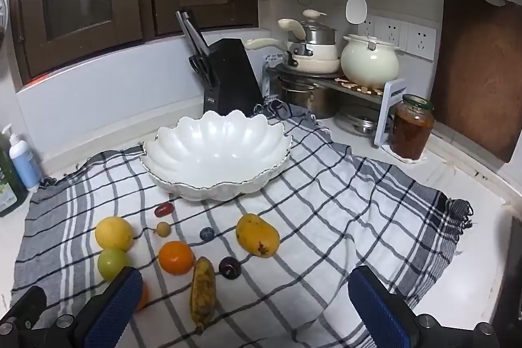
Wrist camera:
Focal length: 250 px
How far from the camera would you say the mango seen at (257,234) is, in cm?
I'd say 31.9 cm.
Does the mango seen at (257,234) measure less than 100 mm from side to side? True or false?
True.
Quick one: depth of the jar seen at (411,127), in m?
I'd estimate 0.462 m.
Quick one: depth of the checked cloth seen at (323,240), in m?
Estimated at 0.348 m.
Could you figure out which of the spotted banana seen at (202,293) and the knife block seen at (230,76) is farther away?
The knife block is further.
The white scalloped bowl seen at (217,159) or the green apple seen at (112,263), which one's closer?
Going with the green apple.
